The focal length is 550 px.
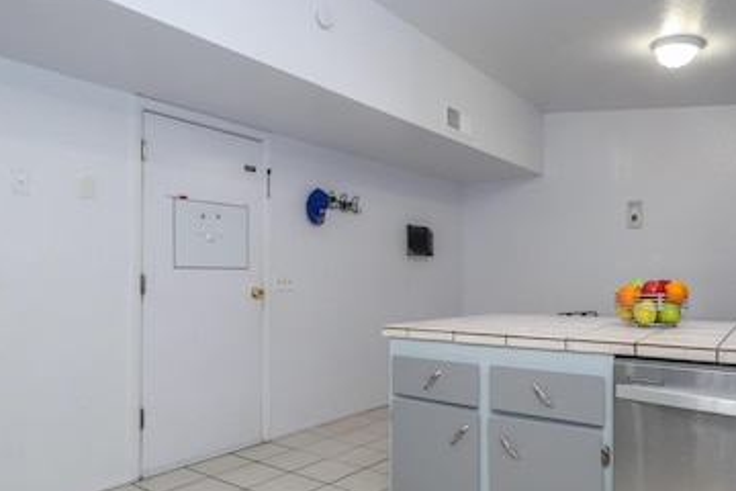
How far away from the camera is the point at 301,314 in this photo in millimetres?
3971

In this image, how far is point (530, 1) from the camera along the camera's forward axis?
289 cm

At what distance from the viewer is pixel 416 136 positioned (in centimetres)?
363

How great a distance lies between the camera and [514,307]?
521 centimetres

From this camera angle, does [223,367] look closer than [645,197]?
Yes

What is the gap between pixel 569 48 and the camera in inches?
135

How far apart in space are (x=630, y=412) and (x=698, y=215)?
357 centimetres

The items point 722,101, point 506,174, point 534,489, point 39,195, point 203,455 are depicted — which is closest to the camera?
point 534,489

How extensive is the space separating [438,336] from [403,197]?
311 centimetres

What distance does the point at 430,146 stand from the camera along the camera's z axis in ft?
12.8

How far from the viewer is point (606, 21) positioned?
3.04 meters

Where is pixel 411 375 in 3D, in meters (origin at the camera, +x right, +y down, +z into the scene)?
(0.17, 0.47, 1.95)

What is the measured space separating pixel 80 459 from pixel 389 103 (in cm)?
244

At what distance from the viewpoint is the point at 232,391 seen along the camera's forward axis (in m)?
3.49

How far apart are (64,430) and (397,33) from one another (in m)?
2.69

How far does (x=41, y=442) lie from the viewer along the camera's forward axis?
8.85ft

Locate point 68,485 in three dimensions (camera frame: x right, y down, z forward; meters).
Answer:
(-1.45, 1.19, 2.76)

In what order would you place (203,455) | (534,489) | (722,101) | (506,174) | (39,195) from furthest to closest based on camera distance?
(506,174) → (722,101) → (203,455) → (39,195) → (534,489)

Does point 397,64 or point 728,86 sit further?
point 728,86

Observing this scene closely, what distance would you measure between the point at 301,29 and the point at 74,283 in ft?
5.42

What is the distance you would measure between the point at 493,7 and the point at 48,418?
3036mm

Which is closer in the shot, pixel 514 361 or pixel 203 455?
pixel 514 361

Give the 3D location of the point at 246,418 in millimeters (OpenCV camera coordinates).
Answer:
(-766, 1122, 3558)
